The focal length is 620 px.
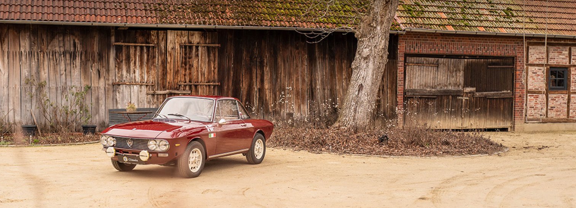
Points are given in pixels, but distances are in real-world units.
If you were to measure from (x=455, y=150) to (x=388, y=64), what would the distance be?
5716 mm

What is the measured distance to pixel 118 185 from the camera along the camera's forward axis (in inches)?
342

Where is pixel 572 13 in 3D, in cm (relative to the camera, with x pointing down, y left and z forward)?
(-304, -961, 2146)

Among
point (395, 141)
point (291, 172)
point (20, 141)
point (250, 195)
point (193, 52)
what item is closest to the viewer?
point (20, 141)

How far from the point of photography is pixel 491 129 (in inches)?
813

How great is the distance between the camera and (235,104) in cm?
1120

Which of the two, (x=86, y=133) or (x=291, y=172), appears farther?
(x=86, y=133)

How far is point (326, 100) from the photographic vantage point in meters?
18.5

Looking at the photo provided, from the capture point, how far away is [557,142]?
55.1 feet

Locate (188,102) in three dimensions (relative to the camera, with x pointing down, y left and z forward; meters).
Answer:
(-0.02, 1.73, 10.68)

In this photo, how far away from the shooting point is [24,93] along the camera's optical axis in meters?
16.0

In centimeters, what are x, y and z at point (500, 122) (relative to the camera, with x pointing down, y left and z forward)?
(59, -683, 2027)

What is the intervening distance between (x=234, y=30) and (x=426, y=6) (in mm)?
6354

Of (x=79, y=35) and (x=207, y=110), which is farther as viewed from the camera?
(x=79, y=35)

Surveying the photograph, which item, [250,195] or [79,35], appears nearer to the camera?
[250,195]

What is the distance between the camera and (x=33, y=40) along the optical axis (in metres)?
16.0

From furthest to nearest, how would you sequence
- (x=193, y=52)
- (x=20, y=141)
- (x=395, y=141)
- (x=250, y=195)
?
(x=193, y=52) → (x=395, y=141) → (x=250, y=195) → (x=20, y=141)

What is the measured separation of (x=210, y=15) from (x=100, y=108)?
13.0ft

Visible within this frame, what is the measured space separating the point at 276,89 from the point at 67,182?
9.86 meters

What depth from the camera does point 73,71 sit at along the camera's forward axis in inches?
642

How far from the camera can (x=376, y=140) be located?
46.1 ft

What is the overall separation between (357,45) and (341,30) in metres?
1.28

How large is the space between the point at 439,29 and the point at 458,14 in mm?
1552
